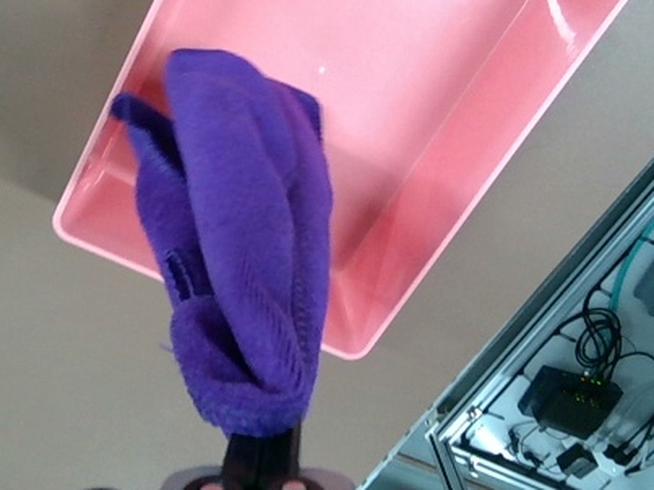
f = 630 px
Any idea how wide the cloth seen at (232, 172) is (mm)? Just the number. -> 48
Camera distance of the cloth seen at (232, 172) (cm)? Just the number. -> 15.8
